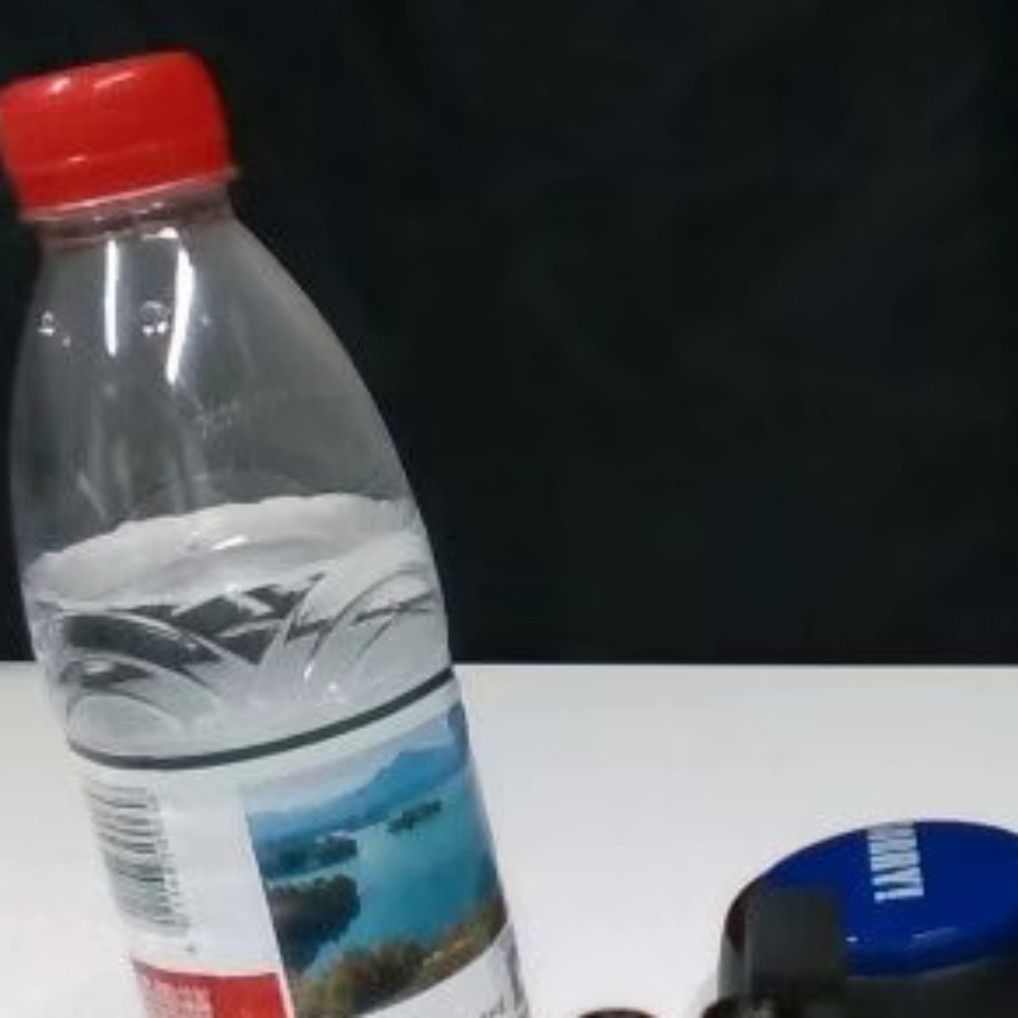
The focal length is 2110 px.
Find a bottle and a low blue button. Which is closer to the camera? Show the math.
Bottle: pixel (222, 543), depth ~ 31.1 cm
Low blue button: pixel (935, 893), depth ~ 44.3 cm
Compare the depths: 31.1 < 44.3
Answer: bottle
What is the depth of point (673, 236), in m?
0.677
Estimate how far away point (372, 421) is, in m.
0.335
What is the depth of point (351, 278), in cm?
72.4
